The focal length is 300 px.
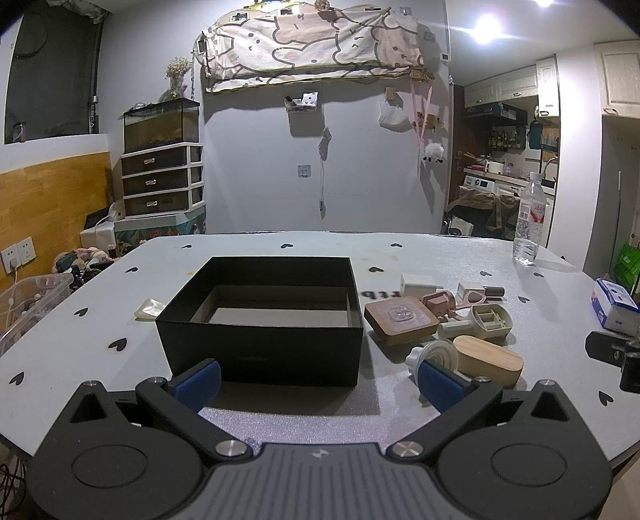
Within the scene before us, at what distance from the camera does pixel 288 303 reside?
1.363ft

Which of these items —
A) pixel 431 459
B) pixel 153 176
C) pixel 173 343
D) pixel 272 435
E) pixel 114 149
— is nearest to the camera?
pixel 431 459

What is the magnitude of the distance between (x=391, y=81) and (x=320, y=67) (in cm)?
30.7

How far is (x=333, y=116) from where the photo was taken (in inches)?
43.86

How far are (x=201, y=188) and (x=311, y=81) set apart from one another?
67.5 cm

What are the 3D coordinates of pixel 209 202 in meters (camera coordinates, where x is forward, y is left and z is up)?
(1.279, 0.512, 0.417)

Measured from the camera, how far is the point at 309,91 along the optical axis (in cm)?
105.6

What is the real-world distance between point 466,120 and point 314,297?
3.528m

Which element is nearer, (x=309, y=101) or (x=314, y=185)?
(x=309, y=101)

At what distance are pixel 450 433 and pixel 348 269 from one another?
0.341 metres

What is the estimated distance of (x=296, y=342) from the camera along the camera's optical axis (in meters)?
0.253

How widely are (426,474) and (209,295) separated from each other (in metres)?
0.383

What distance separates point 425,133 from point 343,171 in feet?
1.351

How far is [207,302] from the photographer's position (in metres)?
0.381

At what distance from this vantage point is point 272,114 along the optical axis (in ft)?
3.633

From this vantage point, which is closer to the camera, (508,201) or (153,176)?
(153,176)

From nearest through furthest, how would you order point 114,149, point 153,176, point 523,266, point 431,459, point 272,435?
1. point 431,459
2. point 272,435
3. point 523,266
4. point 153,176
5. point 114,149

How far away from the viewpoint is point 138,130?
3.116ft

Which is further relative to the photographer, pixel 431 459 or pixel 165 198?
pixel 165 198

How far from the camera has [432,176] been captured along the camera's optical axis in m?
1.215

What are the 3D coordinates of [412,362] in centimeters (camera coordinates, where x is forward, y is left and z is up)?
(26.5, -8.7, -6.6)

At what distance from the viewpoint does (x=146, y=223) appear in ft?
3.335

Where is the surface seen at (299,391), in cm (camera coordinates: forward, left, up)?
(27.0, 1.9, -9.4)
